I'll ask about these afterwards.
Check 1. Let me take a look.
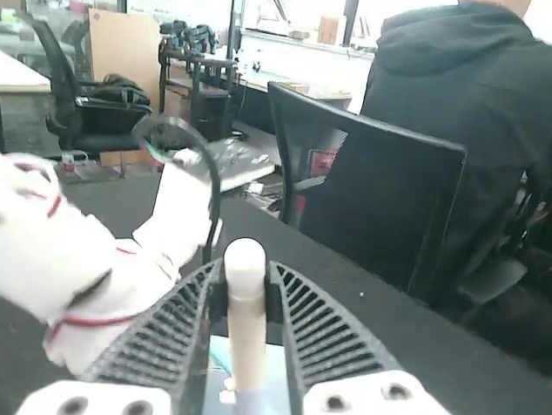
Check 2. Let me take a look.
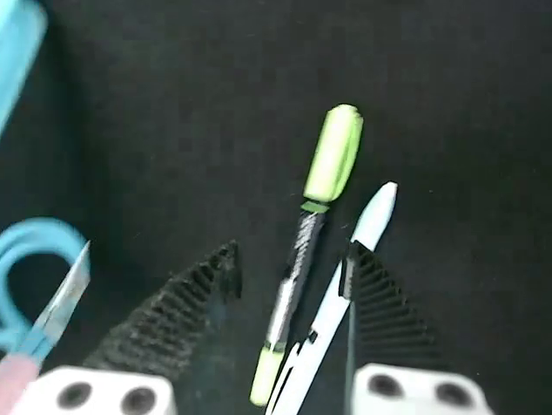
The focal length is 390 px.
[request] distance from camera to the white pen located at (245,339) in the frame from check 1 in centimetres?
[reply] 13.2
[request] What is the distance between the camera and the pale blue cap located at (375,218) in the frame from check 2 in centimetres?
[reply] 18.3
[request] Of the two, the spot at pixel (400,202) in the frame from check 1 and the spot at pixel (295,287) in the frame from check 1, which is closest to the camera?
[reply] spot at pixel (295,287) in the frame from check 1
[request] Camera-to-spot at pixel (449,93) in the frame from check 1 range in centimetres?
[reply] 70.7
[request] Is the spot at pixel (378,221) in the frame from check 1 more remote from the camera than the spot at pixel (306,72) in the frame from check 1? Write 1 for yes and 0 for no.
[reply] 0
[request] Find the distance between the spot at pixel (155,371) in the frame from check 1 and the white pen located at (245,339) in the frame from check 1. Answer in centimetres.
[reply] 5.4
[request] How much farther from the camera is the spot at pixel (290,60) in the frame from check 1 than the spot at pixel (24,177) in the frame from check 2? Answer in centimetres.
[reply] 208.9
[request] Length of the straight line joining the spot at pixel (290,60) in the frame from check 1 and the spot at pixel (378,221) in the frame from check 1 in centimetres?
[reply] 177.0
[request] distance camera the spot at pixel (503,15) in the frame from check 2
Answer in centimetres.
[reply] 17.1
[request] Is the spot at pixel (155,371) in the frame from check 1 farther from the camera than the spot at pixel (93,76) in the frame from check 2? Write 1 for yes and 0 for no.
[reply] 0
